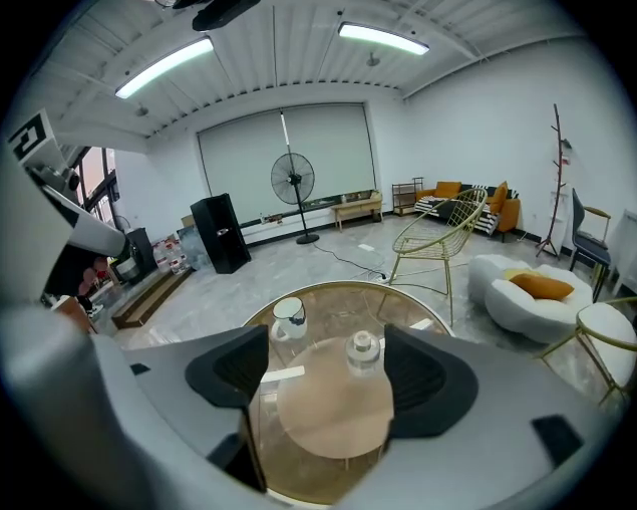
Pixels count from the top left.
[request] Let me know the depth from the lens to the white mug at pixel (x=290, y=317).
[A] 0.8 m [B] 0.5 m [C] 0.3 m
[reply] C
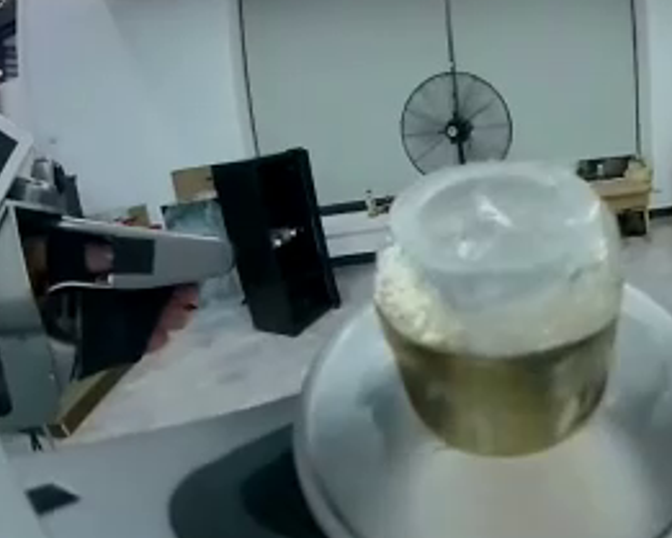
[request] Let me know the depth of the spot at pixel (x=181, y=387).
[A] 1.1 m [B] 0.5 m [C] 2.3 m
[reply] C
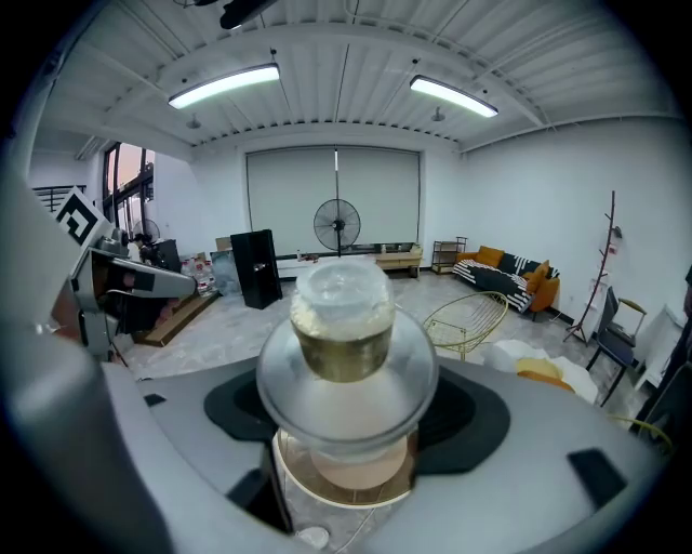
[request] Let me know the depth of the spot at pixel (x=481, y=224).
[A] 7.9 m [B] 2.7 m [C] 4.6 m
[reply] B
